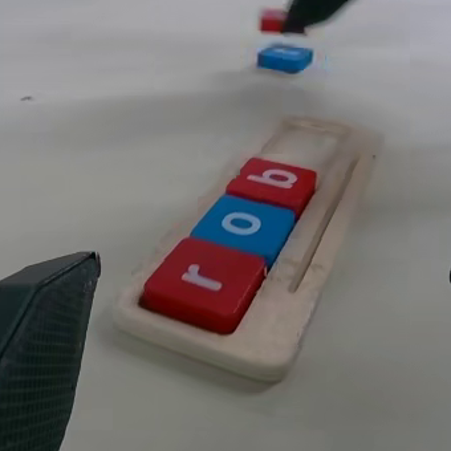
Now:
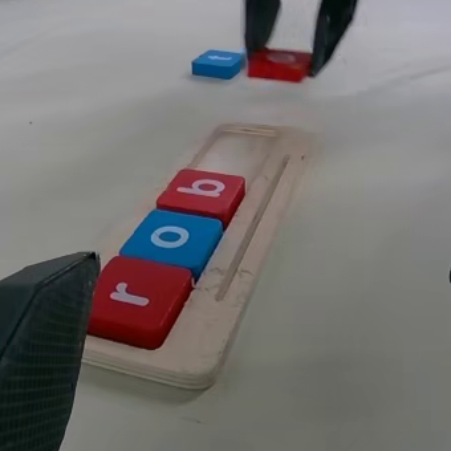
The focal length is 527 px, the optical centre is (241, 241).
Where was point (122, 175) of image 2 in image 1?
[188, 158]
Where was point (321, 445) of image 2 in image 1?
[401, 450]
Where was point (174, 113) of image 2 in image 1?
[240, 101]
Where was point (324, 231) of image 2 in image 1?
[397, 231]
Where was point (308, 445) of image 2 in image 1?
[386, 449]
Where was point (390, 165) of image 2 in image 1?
out of view
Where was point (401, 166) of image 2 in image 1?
out of view
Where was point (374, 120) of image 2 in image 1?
[447, 124]
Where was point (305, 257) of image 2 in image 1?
[378, 256]
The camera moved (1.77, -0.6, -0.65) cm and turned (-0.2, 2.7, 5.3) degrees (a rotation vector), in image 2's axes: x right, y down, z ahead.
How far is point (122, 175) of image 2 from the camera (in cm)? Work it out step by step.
Match in image 1: (188, 158)
Lens distortion: small
Corrected for the turn = (188, 158) rotated by (0.2, -2.7, -5.3) degrees = (155, 162)
Disparity in x = 155 - 122 = 33 px
Pixels from centre = 155 - 241 = -86 px
Depth = (focal length * move right - pixels from centre * move ahead) / disparity = (527 * 1.77 - (-86) * (-0.65)) / 33 = (932.79 - 55.9) / 33 = 876.89 / 33 = 26.6 cm
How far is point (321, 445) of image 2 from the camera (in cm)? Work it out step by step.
Match in image 1: (401, 450)
Lens distortion: small
Corrected for the turn = (401, 450) rotated by (0.2, -2.7, -5.3) degrees = (392, 431)
Disparity in x = 392 - 321 = 71 px
Pixels from centre = 392 - 241 = 151 px
Depth = (focal length * move right - pixels from centre * move ahead) / disparity = (527 * 1.77 - 151 * (-0.65)) / 71 = (932.79 - (-98.15)) / 71 = 1030.94 / 71 = 14.5 cm
